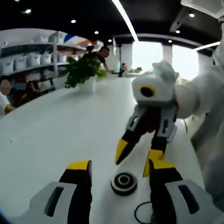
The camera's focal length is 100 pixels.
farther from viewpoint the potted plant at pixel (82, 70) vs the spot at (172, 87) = The potted plant at pixel (82, 70)
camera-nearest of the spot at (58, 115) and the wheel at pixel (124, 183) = The wheel at pixel (124, 183)
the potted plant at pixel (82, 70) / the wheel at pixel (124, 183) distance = 68.1 cm
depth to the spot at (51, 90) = 210.8 cm
